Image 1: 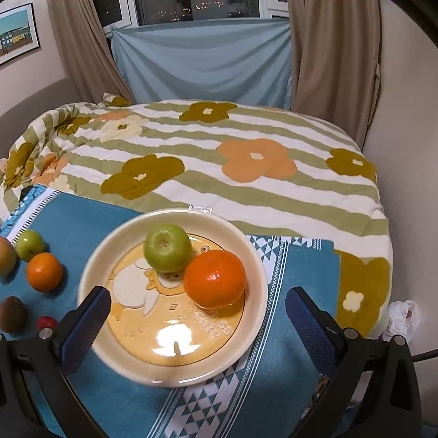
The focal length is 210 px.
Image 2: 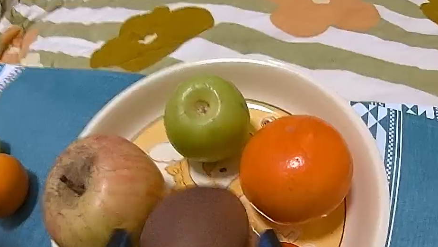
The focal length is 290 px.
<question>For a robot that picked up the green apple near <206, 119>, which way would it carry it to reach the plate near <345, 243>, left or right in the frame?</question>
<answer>right</answer>
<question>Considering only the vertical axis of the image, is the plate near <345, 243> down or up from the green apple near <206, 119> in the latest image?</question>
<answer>down</answer>
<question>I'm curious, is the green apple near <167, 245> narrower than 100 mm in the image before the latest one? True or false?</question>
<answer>true</answer>
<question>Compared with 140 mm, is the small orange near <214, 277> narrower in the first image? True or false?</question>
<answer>true</answer>
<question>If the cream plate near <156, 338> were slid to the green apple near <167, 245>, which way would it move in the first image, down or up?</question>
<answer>up</answer>
